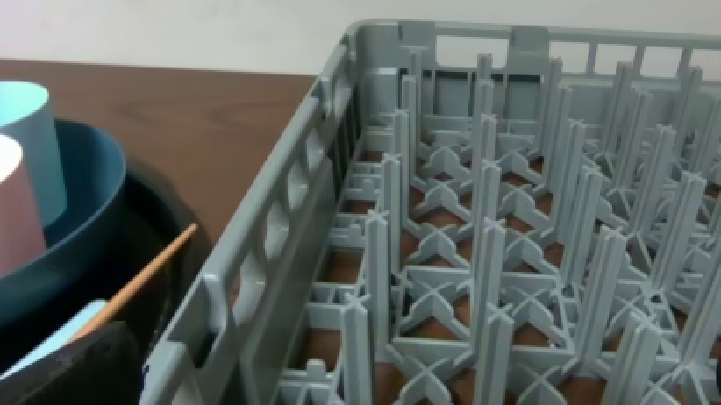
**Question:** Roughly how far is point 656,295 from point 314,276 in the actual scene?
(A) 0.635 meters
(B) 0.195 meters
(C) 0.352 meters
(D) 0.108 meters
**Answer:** B

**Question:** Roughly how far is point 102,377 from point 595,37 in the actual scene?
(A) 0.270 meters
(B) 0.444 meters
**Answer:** B

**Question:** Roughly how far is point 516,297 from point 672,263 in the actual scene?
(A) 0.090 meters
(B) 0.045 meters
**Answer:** A

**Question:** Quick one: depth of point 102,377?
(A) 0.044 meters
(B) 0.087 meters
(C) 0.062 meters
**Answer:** B

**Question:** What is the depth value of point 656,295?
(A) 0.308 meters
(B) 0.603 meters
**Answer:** A

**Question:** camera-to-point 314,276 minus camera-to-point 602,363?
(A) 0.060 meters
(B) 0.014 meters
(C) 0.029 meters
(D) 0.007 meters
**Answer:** A

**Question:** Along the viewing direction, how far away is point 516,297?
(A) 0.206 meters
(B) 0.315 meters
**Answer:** B

